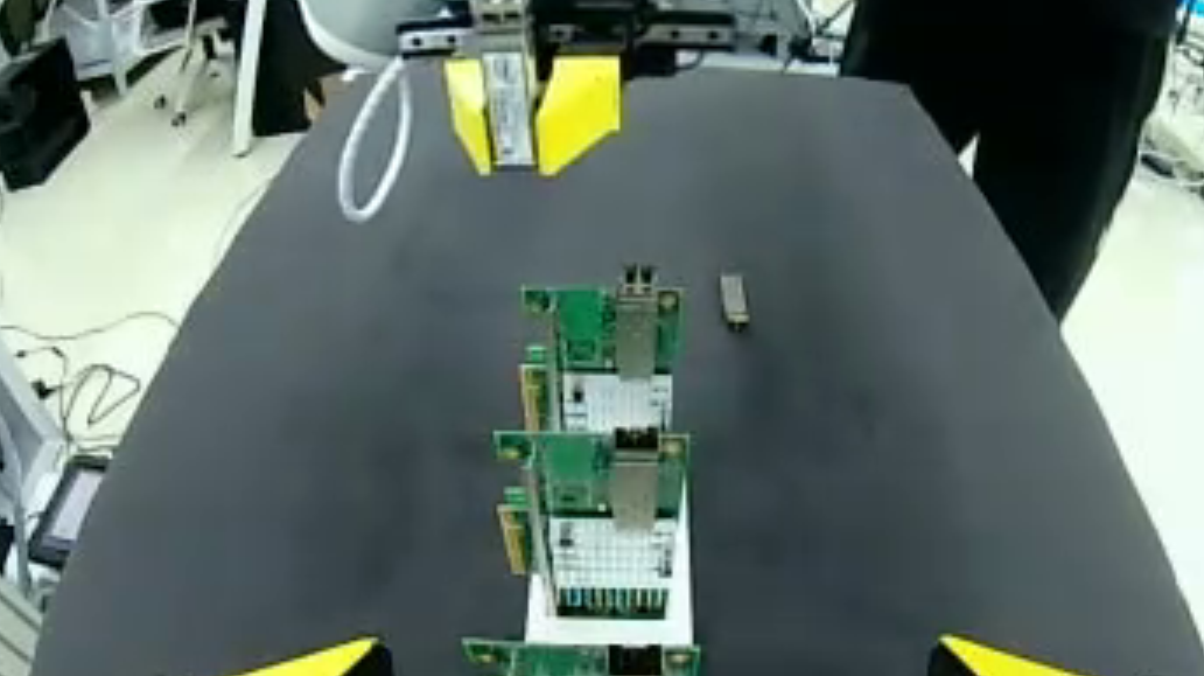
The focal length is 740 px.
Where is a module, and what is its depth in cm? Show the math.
Location: (600, 380)
Edge pixels: (533, 350), (677, 350)
Size in pixels = 677 - 533 = 144 px
True size ≈ 6.0 cm
Depth = focal length · true size / size in pixels = 740 · 6.0 / 144 = 30.8 cm
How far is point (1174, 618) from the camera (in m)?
0.348
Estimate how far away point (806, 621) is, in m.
0.352
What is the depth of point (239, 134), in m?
2.164
